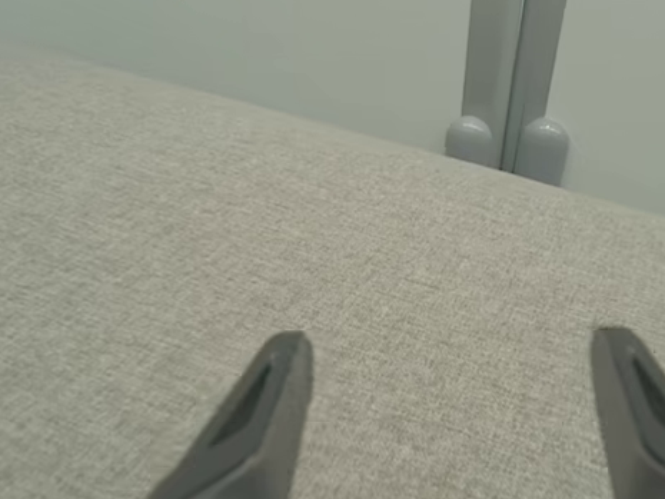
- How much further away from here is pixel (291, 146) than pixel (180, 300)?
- 83 mm
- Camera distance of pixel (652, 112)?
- 513 mm
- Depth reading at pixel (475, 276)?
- 205 mm
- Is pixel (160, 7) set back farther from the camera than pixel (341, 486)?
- yes
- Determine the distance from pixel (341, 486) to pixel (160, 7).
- 583 mm
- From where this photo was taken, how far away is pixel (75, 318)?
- 189 mm
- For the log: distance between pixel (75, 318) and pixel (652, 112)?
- 463 mm
